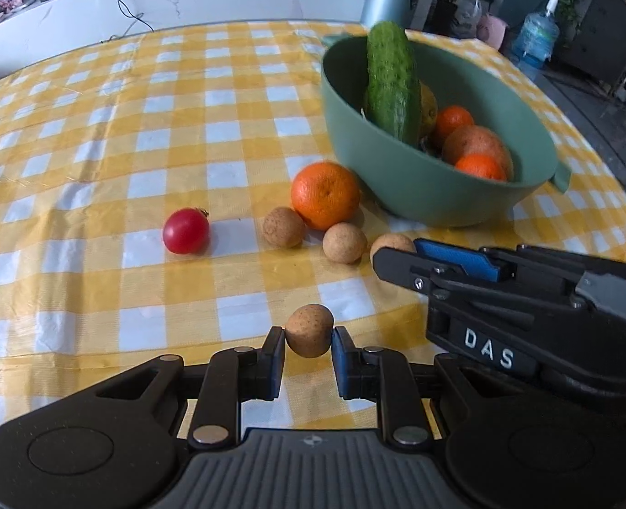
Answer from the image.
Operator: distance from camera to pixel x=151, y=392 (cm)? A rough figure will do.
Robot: Around 7 cm
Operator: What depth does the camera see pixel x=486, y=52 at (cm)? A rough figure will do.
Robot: Around 51 cm
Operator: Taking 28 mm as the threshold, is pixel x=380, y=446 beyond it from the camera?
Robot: Yep
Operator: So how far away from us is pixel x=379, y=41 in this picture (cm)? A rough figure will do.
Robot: Around 22 cm
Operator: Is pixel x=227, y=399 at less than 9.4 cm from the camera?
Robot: Yep
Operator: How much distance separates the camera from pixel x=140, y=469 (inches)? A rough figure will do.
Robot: Around 2 in
